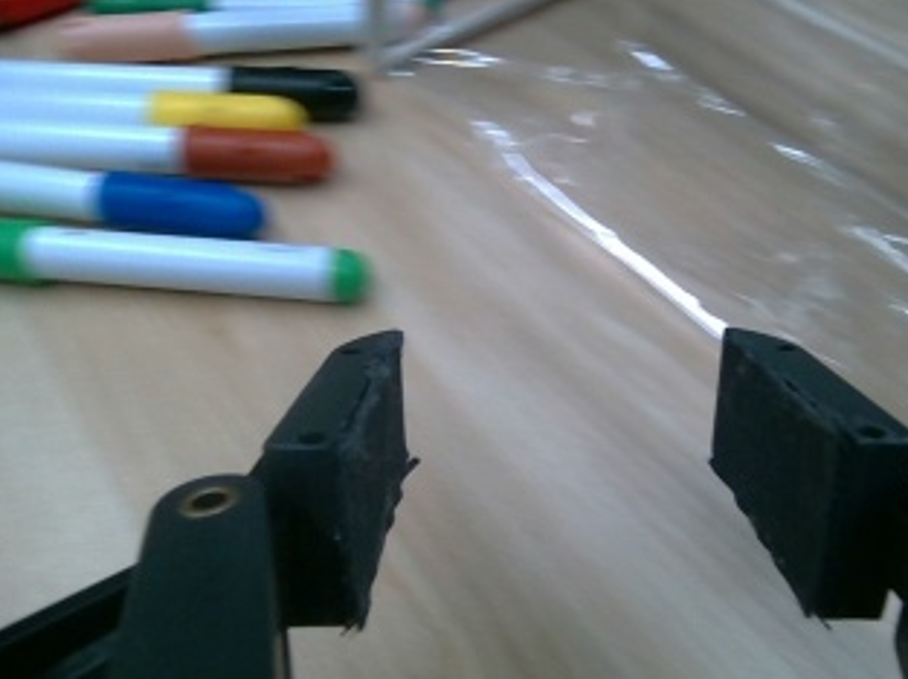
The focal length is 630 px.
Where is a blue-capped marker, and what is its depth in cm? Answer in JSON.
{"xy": [129, 201], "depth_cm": 18.5}
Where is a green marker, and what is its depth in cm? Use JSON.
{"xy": [24, 250], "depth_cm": 17.4}
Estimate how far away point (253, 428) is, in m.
0.157
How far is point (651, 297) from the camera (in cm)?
19.1
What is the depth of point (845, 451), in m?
0.069
